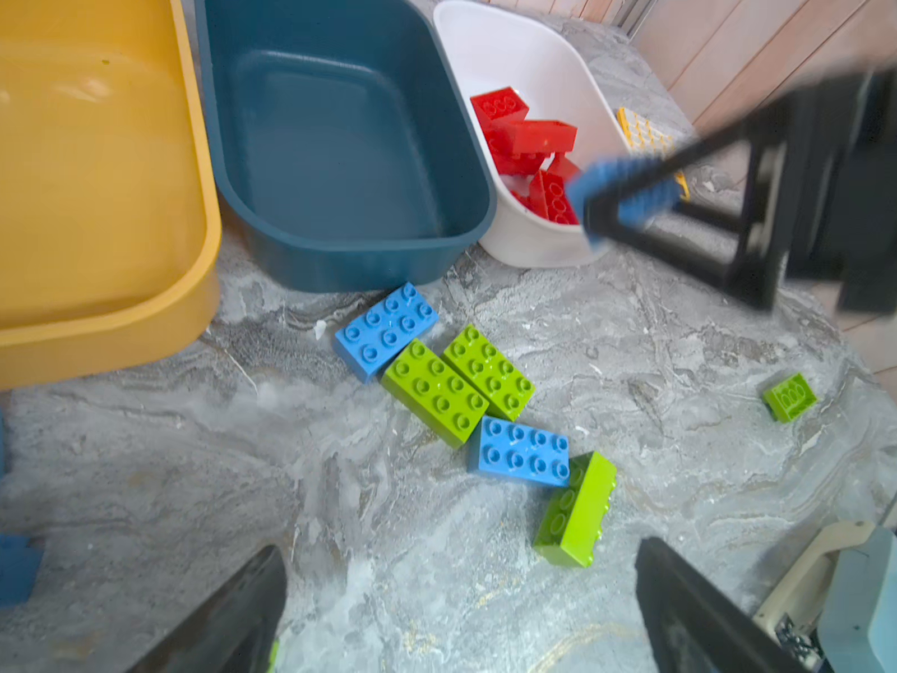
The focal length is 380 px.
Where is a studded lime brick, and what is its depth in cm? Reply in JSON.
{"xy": [474, 356], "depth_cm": 25.6}
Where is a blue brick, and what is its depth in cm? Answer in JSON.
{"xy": [399, 318], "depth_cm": 24.6}
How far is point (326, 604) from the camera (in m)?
0.191
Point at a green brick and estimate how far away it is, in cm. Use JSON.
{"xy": [421, 382], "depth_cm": 23.3}
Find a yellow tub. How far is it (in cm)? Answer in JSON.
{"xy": [77, 225], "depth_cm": 21.6}
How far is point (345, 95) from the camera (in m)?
0.330
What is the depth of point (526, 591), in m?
0.227
